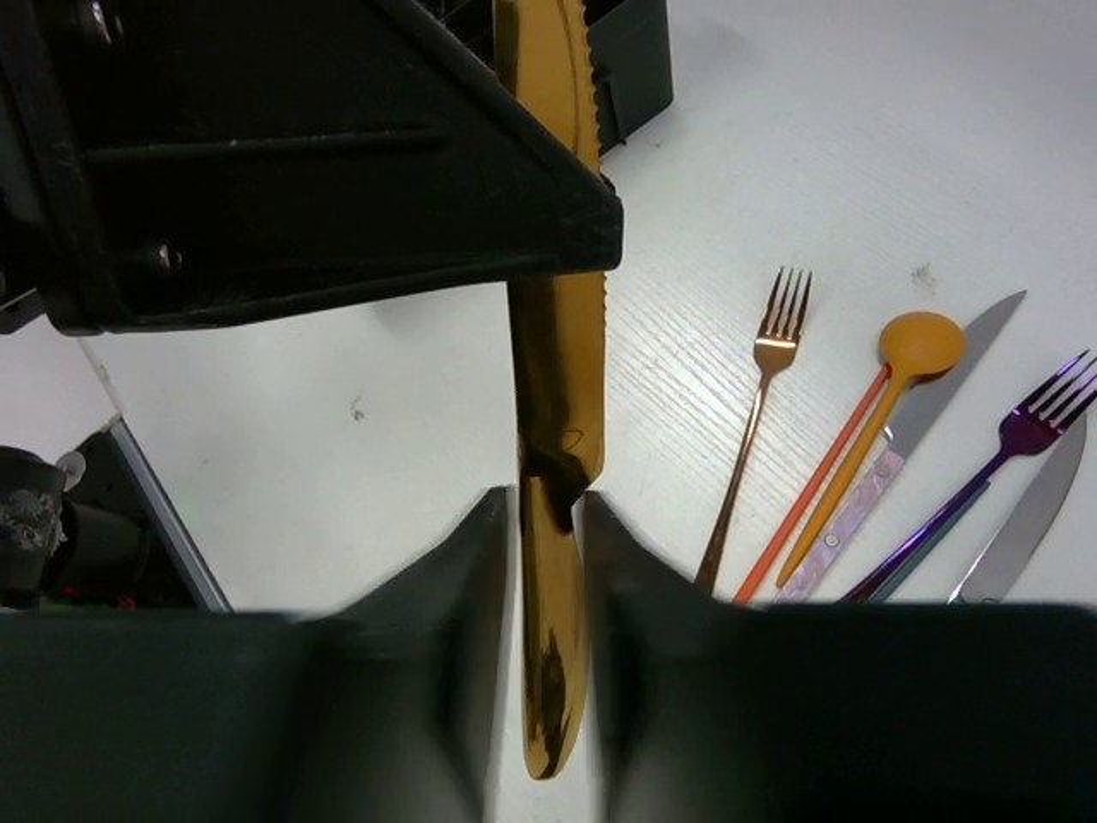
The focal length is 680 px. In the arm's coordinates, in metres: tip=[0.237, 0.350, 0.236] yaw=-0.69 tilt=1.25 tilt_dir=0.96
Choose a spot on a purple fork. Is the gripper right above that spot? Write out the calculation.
Purple fork: pixel (1031, 427)
Where the gripper would land: (542, 503)
Error right in the image ≈ 0.199 m
Error up in the image ≈ 0.084 m
Image right, in the arm's axes = (cos(yaw), sin(yaw)) = (cos(-0.69), sin(-0.69)) = (0.771, -0.637)
Image up, in the arm's axes = (-sin(yaw), cos(yaw)) = (0.637, 0.771)
Move = error right * image right + error up * image up = 0.199 * (0.771, -0.637) + 0.084 * (0.637, 0.771) = (0.207, -0.062) m
New position = tip + move = (0.237, 0.350) + (0.207, -0.062) = (0.444, 0.288) m
Length of the move = sqrt(0.207^2 + (-0.062)^2) = 0.216 m
Lined up (within 0.02 m)? 0.216 >= 0.02, so no
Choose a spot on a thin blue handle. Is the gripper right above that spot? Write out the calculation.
Thin blue handle: pixel (928, 547)
Where the gripper would land: (542, 503)
Error right in the image ≈ 0.140 m
Error up in the image ≈ 0.026 m, after correcting for the viewing angle (in raw pixels, the point is below the landing spot)
Image right, in the arm's axes = (cos(yaw), sin(yaw)) = (cos(-0.69), sin(-0.69)) = (0.771, -0.637)
Image up, in the arm's axes = (-sin(yaw), cos(yaw)) = (0.637, 0.771)
Move = error right * image right + error up * image up = 0.140 * (0.771, -0.637) + 0.026 * (0.637, 0.771) = (0.125, -0.069) m
New position = tip + move = (0.237, 0.350) + (0.125, -0.069) = (0.362, 0.281) m
Length of the move = sqrt(0.125^2 + (-0.069)^2) = 0.143 m
Lined up (within 0.02 m)? 0.143 >= 0.02, so no
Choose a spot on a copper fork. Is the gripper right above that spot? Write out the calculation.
Copper fork: pixel (782, 324)
Where the gripper would land: (542, 503)
Error right in the image ≈ 0.087 m
Error up in the image ≈ 0.157 m
Image right, in the arm's axes = (cos(yaw), sin(yaw)) = (cos(-0.69), sin(-0.69)) = (0.771, -0.637)
Image up, in the arm's axes = (-sin(yaw), cos(yaw)) = (0.637, 0.771)
Move = error right * image right + error up * image up = 0.087 * (0.771, -0.637) + 0.157 * (0.637, 0.771) = (0.167, 0.066) m
New position = tip + move = (0.237, 0.350) + (0.167, 0.066) = (0.404, 0.416) m
Length of the move = sqrt(0.167^2 + 0.066^2) = 0.180 m
Lined up (within 0.02 m)? 0.180 >= 0.02, so no
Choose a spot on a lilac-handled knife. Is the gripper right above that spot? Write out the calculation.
Lilac-handled knife: pixel (928, 402)
Where the gripper would land: (542, 503)
Error right in the image ≈ 0.155 m
Error up in the image ≈ 0.103 m
Image right, in the arm's axes = (cos(yaw), sin(yaw)) = (cos(-0.69), sin(-0.69)) = (0.771, -0.637)
Image up, in the arm's axes = (-sin(yaw), cos(yaw)) = (0.637, 0.771)
Move = error right * image right + error up * image up = 0.155 * (0.771, -0.637) + 0.103 * (0.637, 0.771) = (0.185, -0.019) m
New position = tip + move = (0.237, 0.350) + (0.185, -0.019) = (0.422, 0.331) m
Length of the move = sqrt(0.185^2 + (-0.019)^2) = 0.186 m
Lined up (within 0.02 m)? 0.186 >= 0.02, so no
